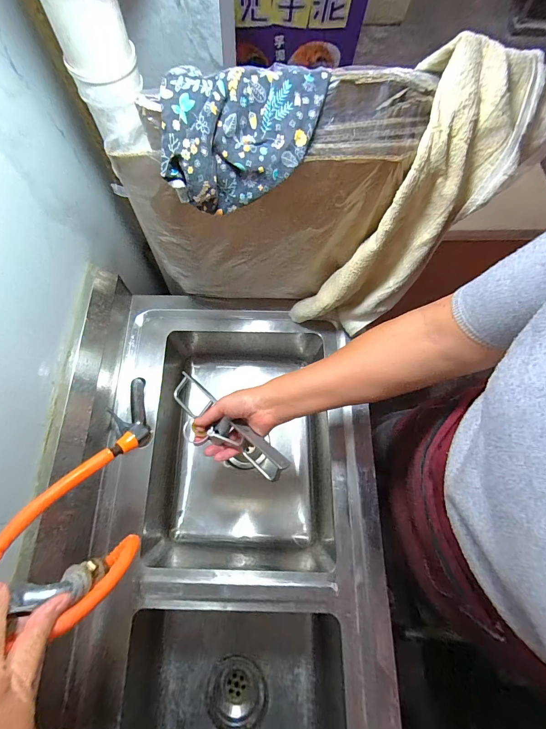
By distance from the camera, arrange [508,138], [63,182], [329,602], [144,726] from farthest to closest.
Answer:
[144,726], [329,602], [63,182], [508,138]

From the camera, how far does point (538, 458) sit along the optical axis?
226mm

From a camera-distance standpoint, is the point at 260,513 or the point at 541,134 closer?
the point at 541,134

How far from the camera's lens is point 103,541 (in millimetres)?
509

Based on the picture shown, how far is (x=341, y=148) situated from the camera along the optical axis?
1.073 feet

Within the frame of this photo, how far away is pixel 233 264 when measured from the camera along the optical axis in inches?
19.67

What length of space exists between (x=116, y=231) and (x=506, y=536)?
0.734m

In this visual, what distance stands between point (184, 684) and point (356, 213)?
2.798 feet

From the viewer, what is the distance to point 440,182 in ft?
1.175

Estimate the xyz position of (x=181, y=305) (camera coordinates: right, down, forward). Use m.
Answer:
(-0.191, -0.124, 0.635)

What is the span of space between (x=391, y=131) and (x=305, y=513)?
2.251ft

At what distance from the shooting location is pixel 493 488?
267 millimetres

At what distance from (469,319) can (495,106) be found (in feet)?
0.682

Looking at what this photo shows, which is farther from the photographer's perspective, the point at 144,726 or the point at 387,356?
the point at 144,726

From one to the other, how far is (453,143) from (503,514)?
0.337 metres

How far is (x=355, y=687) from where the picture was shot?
494 millimetres

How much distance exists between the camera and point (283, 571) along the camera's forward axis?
20.79 inches

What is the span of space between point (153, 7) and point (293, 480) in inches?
32.65

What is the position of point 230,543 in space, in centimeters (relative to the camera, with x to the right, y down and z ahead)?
(-9.4, 35.3, 68.1)

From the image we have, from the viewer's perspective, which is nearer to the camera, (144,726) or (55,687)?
(55,687)

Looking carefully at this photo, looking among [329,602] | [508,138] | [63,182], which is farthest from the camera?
[329,602]

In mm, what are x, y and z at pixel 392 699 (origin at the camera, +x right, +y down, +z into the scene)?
(155, 449, 494)

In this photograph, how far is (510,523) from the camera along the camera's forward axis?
246 mm
